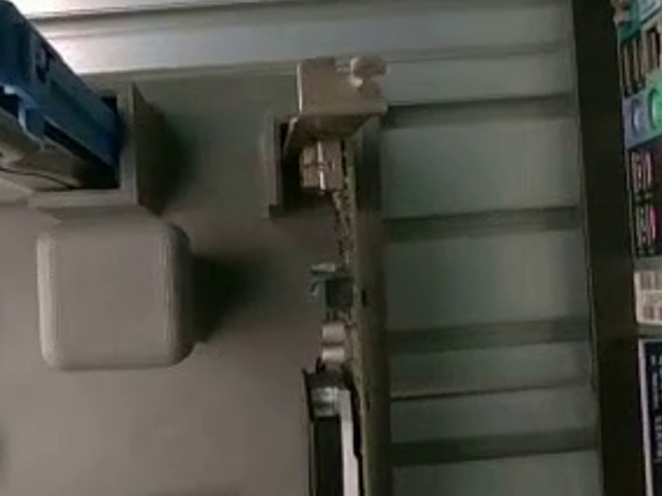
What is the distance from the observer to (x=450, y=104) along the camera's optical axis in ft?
1.081

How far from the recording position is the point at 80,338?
17.7 cm

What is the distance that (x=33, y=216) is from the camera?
0.318 meters

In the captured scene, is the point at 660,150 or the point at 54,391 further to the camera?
the point at 54,391

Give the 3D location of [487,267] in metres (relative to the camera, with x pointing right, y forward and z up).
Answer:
(0.055, 0.327, -0.007)

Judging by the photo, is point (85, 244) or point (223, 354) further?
point (223, 354)

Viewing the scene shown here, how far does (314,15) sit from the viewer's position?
0.330 metres

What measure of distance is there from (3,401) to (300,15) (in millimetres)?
170

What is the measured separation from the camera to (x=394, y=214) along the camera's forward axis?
0.328 m

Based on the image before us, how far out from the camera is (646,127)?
29.6cm

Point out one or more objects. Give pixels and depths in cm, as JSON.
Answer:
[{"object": "holder", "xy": [108, 445], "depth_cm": 31.5}, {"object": "gpu", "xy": [342, 445], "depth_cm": 24.2}]

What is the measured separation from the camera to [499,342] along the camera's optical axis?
0.326 meters

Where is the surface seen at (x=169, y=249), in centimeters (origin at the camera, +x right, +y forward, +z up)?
(-3.1, 18.0, 0.0)

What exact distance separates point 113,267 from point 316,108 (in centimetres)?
5.7

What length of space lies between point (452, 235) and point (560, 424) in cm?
7.7

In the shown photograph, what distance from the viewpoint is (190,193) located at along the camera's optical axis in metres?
0.321

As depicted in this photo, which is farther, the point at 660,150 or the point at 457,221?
the point at 457,221

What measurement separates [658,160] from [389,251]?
0.094 metres
